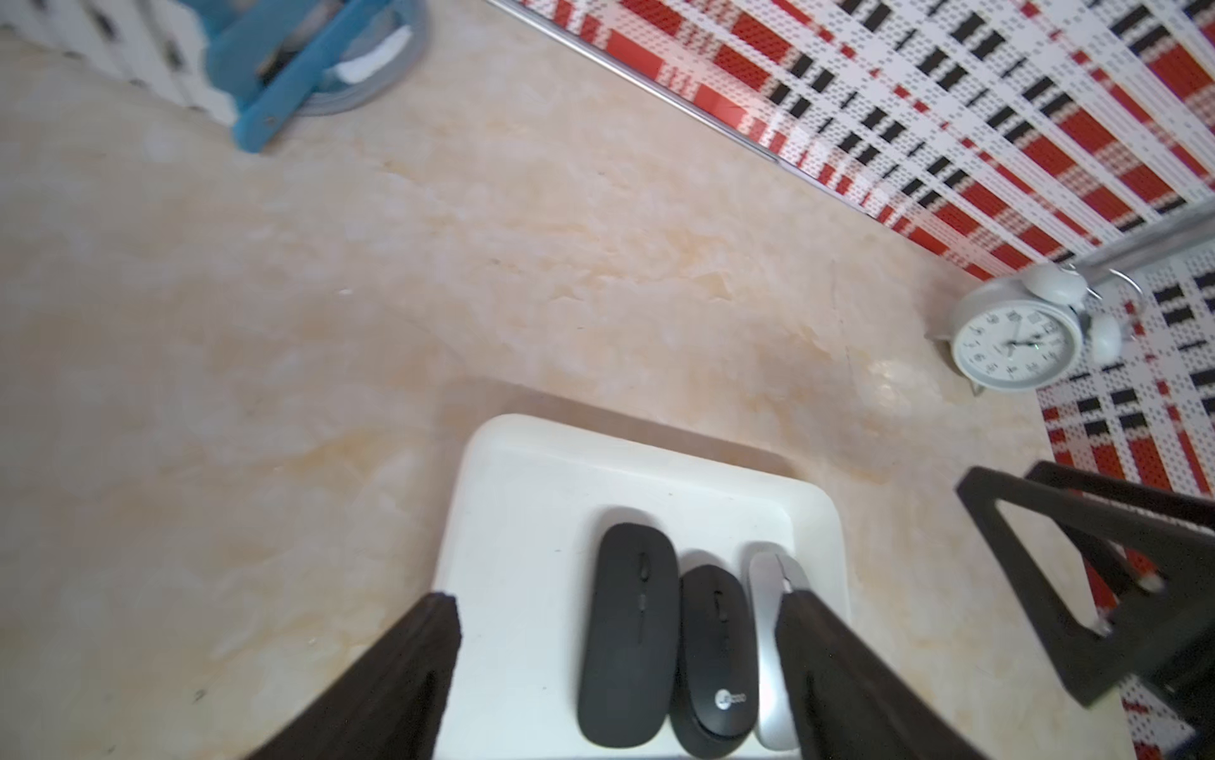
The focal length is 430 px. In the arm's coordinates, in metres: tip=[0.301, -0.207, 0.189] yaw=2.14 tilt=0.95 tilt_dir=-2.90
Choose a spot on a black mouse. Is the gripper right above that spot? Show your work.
Black mouse: pixel (635, 603)
Spot straight below the gripper: (484, 588)
Gap right in the image ≈ 0.081 m
Gap up in the image ≈ -0.007 m
Image right, in the arm's axes = (cos(yaw), sin(yaw)) = (cos(2.14), sin(2.14)) = (-0.539, 0.842)
Image up, in the arm's axes = (-sin(yaw), cos(yaw)) = (-0.842, -0.539)
Move = gap right × image right + gap up × image up = 0.081 × (-0.539, 0.842) + (-0.007) × (-0.842, -0.539) = (-0.038, 0.072) m
Goal = tip + move = (0.301, -0.207) + (-0.038, 0.072) = (0.263, -0.135) m
Distance to move = √((-0.038)² + 0.072²) = 0.081 m
Lined up (within 0.02 m)? 0.081 ≥ 0.02, so no
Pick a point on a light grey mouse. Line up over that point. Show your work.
Light grey mouse: pixel (774, 574)
Spot straight below the gripper: (484, 588)
Gap right in the image ≈ 0.195 m
Gap up in the image ≈ 0.007 m
Image right, in the arm's axes = (cos(yaw), sin(yaw)) = (cos(2.14), sin(2.14)) = (-0.539, 0.842)
Image up, in the arm's axes = (-sin(yaw), cos(yaw)) = (-0.842, -0.539)
Move = gap right × image right + gap up × image up = 0.195 × (-0.539, 0.842) + 0.007 × (-0.842, -0.539) = (-0.111, 0.160) m
Goal = tip + move = (0.301, -0.207) + (-0.111, 0.160) = (0.190, -0.047) m
Distance to move = √((-0.111)² + 0.160²) = 0.195 m
Lined up before moving (within 0.02 m)? 0.195 ≥ 0.02, so no
